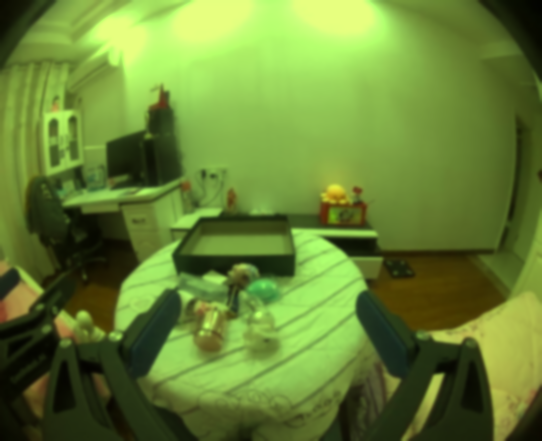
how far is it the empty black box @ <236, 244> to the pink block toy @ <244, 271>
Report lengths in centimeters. Roughly 18.9 centimeters
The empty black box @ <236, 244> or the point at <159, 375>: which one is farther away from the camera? The empty black box @ <236, 244>
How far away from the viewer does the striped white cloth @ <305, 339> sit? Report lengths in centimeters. Roughly 29.7 centimeters
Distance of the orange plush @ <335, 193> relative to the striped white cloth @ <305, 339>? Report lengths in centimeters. Roughly 124.7 centimeters
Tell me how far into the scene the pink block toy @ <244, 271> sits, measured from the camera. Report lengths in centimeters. Roughly 41.4 centimeters
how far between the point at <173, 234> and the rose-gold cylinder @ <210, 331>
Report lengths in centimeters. Roughly 132.4 centimeters
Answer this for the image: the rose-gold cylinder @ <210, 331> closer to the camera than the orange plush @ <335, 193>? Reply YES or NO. YES
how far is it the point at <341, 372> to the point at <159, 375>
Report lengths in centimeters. Roughly 26.8 centimeters
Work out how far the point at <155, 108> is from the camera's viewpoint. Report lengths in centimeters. Roughly 117.2 centimeters
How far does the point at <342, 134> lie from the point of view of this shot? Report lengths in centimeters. Roughly 139.4 centimeters
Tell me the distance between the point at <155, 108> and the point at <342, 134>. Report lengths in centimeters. Roughly 141.7 centimeters
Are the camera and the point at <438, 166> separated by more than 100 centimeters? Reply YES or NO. YES
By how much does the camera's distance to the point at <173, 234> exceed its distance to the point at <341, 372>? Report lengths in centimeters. Roughly 120.2 centimeters
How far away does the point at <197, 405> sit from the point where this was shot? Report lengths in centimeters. Roughly 20.0 centimeters
